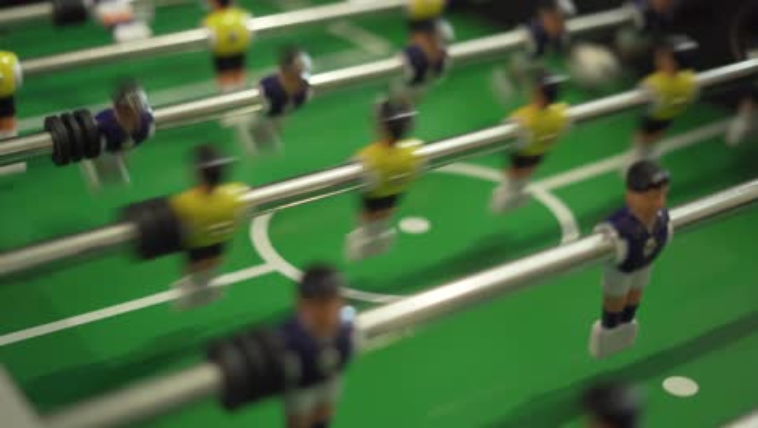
the yellow player figurine located at <206, 226> range from camera:
86.9 cm
distance between the navy blue player figurine located at <632, 256> and the yellow player figurine located at <206, 226>:
25.4 cm
Distance (point <671, 315>, point <559, 229>):
14.6 cm
the navy blue player figurine located at <632, 256> camera range:
87.5 cm
d(point <603, 367>, point <666, 294>):
12.3 cm
camera range to point <666, 294>:
112.1 cm
point <603, 367> or point <559, 229> in front:
point <603, 367>
